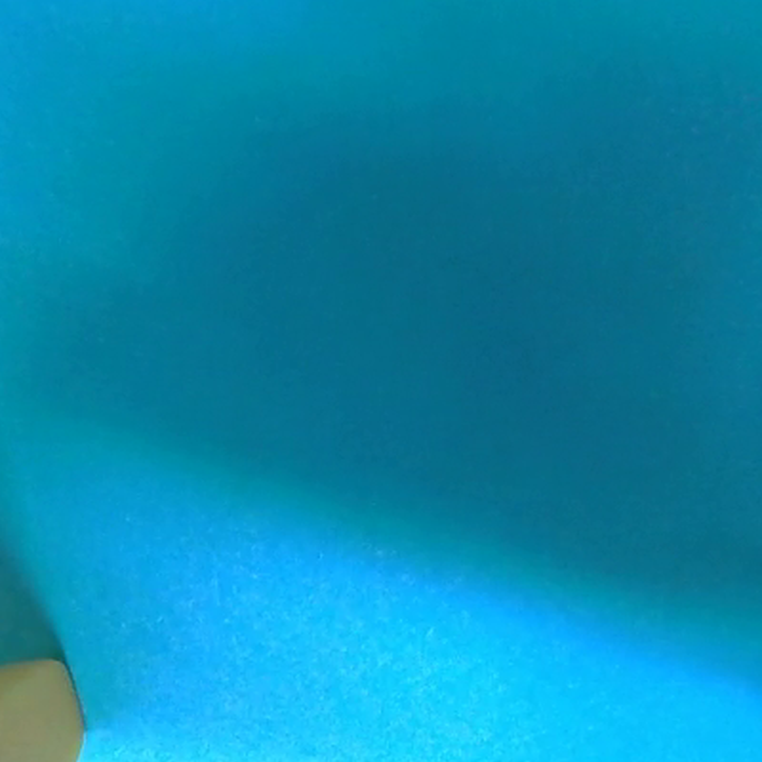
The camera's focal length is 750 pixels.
| in-hand camera vertical offset from the gripper's centerline to the thin cyan-blue paper sheet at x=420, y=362 (millimeters) | up 43 |
| lateral move to align with the thin cyan-blue paper sheet (millimeters) | left 3 |
